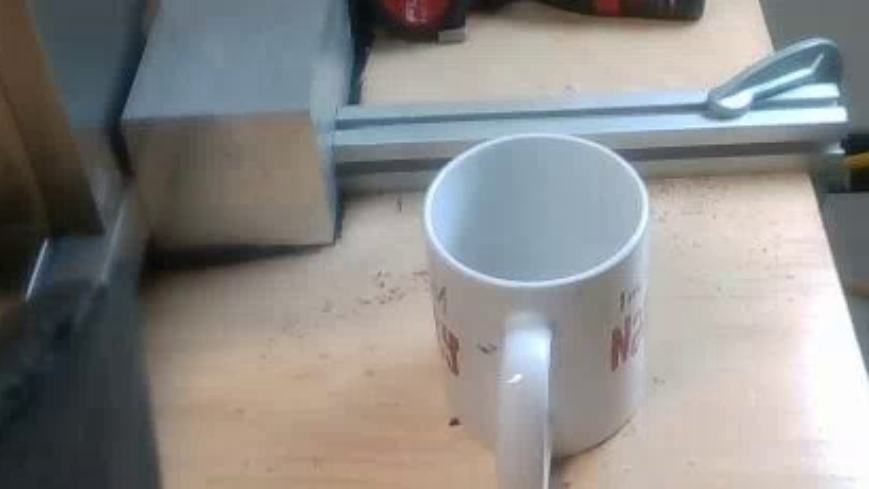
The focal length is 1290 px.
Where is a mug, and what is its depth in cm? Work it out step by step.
Pixel: (536, 292)
Endpoints: (434, 324), (644, 324)
Span in the image = 644 − 434 = 210 px
True span ≈ 7.7 cm
Distance = focal length × true span ÷ span in the image = 1290 × 7.7 ÷ 210 = 47.3 cm
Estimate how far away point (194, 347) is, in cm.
54.0
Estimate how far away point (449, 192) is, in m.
0.483
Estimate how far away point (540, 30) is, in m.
0.715
